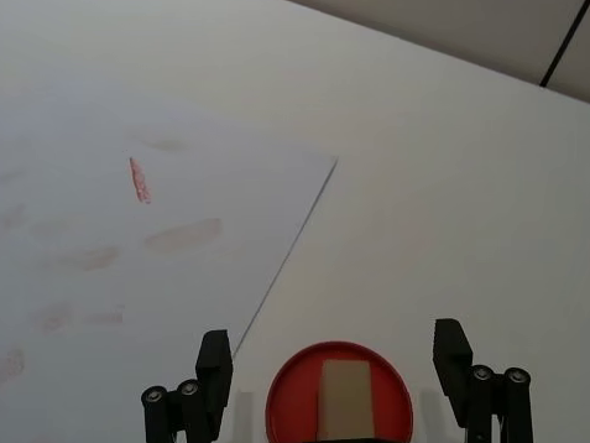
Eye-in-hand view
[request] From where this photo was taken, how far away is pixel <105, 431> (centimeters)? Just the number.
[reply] 21.2
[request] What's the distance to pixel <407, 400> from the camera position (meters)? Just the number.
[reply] 0.220
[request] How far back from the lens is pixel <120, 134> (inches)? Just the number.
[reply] 12.5
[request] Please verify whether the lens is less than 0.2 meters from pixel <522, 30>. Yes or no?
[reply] No.
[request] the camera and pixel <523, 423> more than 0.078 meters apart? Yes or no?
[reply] Yes.
